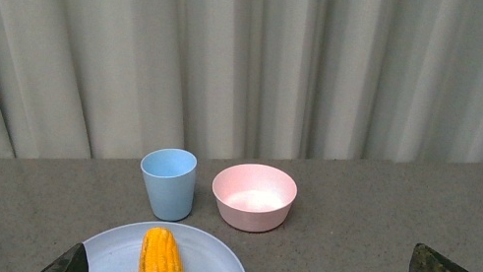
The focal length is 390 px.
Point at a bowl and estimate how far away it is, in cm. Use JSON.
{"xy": [255, 194], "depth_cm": 60.7}
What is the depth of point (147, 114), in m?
0.672
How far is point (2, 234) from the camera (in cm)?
54.3
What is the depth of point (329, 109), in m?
0.693
